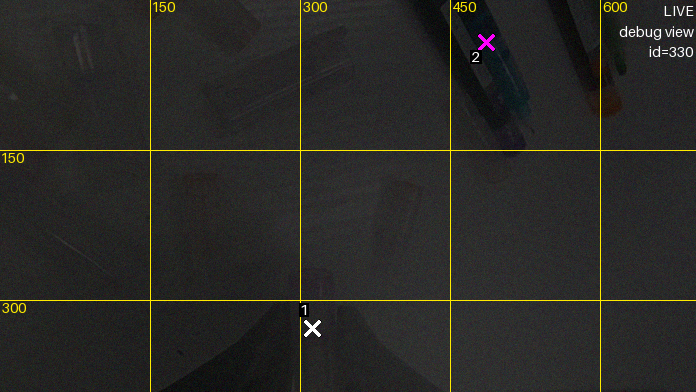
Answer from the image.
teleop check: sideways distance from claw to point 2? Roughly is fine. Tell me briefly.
0.05 m to the right, approximately.
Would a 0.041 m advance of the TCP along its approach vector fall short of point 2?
yes
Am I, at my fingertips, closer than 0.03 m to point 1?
yes
